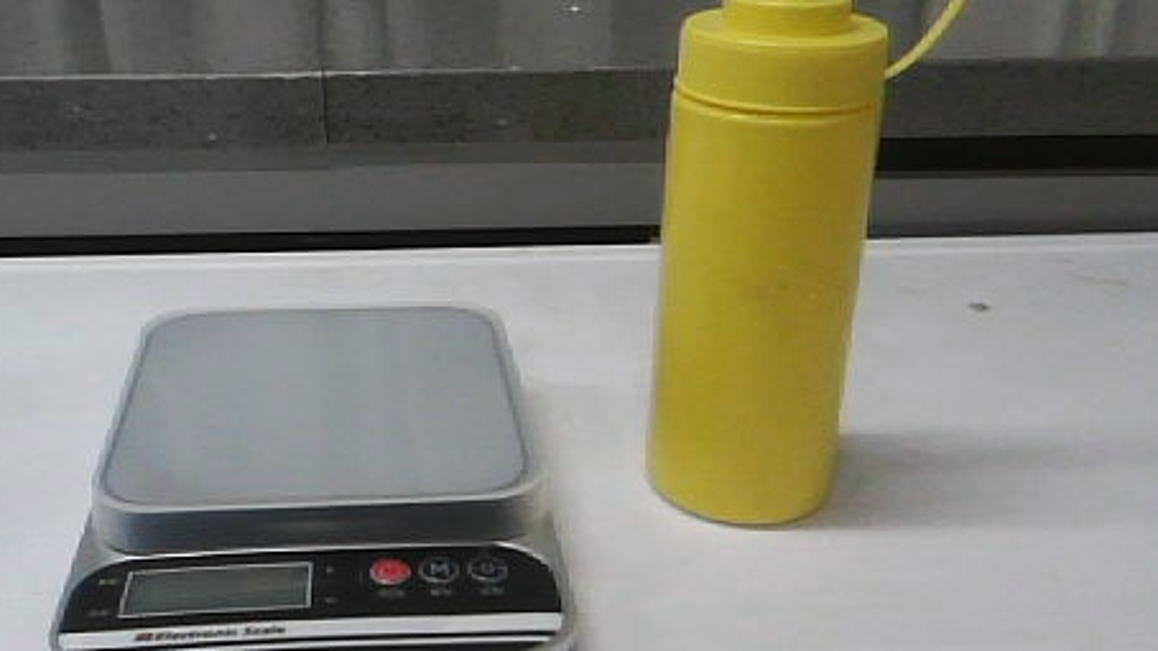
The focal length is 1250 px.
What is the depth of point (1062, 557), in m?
0.400
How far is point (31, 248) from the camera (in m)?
0.660
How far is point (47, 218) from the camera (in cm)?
66.9
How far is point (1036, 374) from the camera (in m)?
0.516
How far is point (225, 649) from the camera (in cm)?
33.5
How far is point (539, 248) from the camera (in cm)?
65.7
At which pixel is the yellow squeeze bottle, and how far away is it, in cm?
(781, 93), 36.8 cm
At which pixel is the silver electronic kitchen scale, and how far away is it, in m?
(317, 539), 0.378 m
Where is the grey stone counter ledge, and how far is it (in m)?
(1070, 37), 1.230 m
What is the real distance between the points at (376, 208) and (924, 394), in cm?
29.7
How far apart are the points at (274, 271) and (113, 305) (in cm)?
8.4
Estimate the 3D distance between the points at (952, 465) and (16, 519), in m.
0.334
